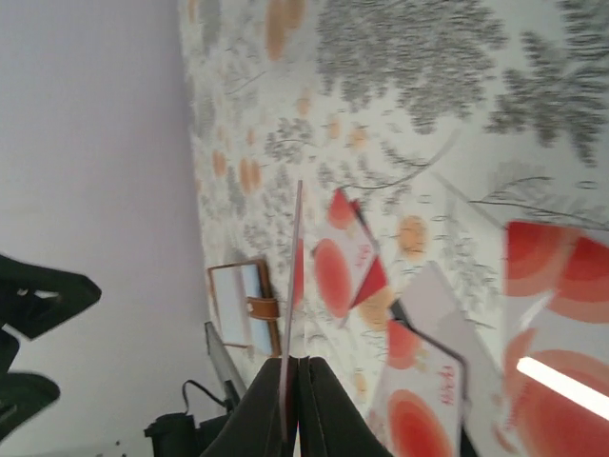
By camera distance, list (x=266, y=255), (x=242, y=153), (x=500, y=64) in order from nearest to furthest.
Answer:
(x=500, y=64) → (x=266, y=255) → (x=242, y=153)

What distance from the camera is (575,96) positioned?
120 millimetres

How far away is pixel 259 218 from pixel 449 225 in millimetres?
274

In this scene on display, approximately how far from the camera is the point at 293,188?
12.79 inches

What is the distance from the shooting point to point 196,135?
0.697 metres

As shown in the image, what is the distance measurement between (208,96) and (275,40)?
0.270m

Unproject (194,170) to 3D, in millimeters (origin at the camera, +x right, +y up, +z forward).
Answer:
(-206, 107, 760)

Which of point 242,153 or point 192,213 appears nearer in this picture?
point 242,153

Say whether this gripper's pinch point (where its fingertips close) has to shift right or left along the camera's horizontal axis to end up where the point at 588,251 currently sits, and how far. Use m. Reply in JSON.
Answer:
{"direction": "right", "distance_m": 0.084}

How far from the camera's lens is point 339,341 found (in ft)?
0.939

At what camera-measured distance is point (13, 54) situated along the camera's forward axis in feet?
2.140

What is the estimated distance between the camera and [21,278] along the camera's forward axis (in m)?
0.181

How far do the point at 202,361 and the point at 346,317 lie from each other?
0.719 metres

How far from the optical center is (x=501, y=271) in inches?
5.96

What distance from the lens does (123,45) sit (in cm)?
71.4

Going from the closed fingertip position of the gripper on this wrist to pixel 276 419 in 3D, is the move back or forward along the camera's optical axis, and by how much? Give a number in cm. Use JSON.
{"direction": "back", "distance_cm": 3.0}

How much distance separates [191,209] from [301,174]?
55.9 cm

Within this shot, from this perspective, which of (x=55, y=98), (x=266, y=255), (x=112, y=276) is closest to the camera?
(x=266, y=255)

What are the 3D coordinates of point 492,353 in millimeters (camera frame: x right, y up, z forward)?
(73, -49, 160)

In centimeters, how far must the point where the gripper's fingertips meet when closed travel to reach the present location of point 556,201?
9.6

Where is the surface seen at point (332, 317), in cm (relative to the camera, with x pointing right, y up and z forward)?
(1.9, -6.2, 28.7)

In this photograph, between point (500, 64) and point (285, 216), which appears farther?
point (285, 216)

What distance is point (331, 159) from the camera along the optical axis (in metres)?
0.261

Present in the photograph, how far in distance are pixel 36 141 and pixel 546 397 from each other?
80.1 cm

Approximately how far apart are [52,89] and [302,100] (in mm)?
601

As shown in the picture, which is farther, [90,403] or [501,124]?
[90,403]

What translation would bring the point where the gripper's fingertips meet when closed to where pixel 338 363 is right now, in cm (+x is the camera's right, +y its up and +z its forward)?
(2.5, -6.1, 19.6)
